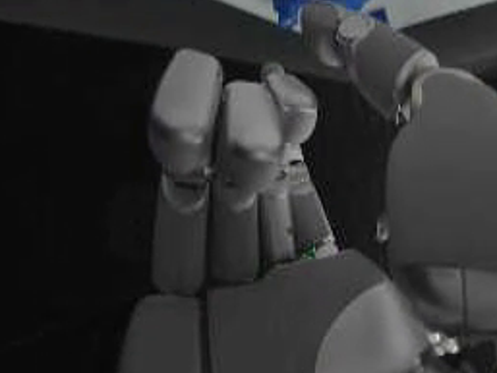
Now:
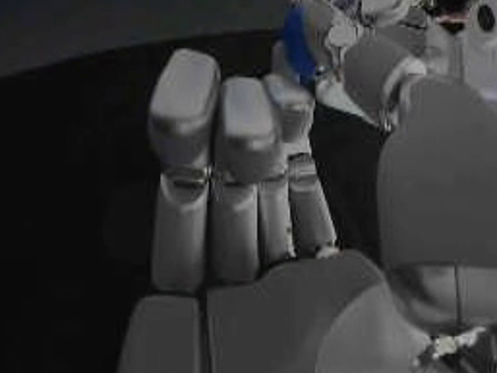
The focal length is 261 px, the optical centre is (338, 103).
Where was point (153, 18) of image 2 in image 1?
[210, 37]
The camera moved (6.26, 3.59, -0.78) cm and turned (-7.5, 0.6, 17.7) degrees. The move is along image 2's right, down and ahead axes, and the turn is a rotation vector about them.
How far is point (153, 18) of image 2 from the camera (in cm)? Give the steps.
In image 1: (210, 37)
Lens distortion: too large to triangulate
Depth by eye ~ 25.5 cm
